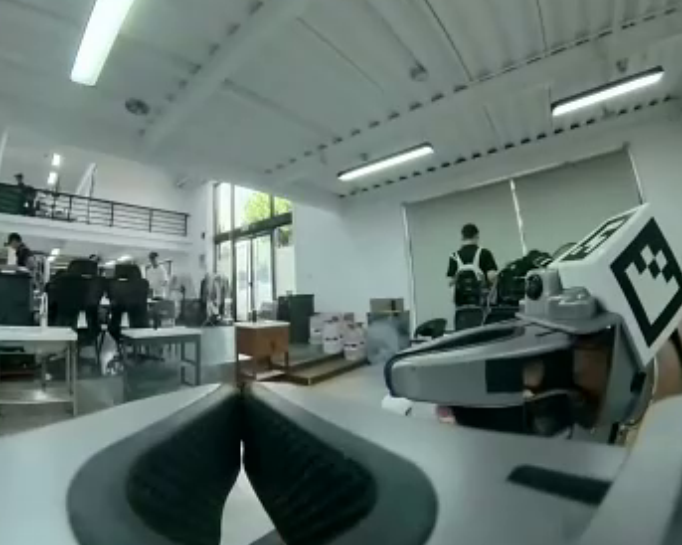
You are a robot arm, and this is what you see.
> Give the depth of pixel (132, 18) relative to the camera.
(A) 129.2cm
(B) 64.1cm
(A)
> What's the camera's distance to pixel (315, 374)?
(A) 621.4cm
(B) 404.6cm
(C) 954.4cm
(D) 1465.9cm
(B)
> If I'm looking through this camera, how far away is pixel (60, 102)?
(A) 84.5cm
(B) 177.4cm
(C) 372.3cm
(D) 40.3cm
(B)
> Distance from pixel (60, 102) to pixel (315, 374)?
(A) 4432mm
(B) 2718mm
(A)
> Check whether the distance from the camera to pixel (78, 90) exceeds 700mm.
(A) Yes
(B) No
(A)
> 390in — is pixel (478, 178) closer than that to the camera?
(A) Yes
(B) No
(A)
